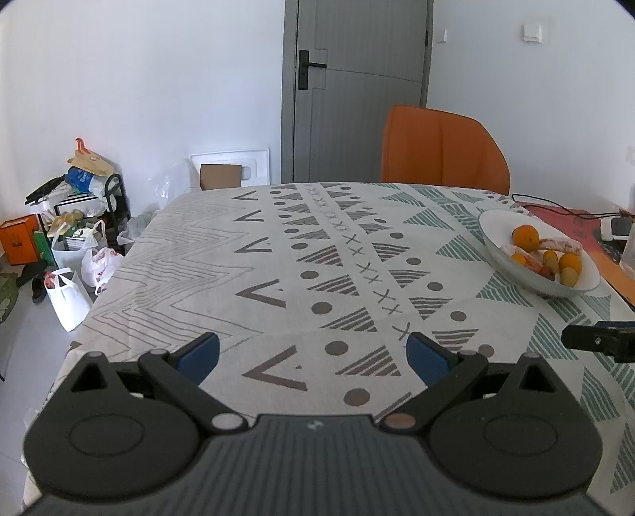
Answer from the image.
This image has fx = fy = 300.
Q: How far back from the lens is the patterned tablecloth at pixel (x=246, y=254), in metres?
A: 0.324 metres
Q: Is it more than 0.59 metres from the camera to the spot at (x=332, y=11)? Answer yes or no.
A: Yes
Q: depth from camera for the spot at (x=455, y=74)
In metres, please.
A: 1.219 metres
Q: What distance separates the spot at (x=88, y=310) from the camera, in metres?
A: 1.097 metres
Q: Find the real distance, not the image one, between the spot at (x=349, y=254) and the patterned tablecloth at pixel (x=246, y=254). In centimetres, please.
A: 11.5 centimetres
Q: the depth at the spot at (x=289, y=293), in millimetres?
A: 274 millimetres
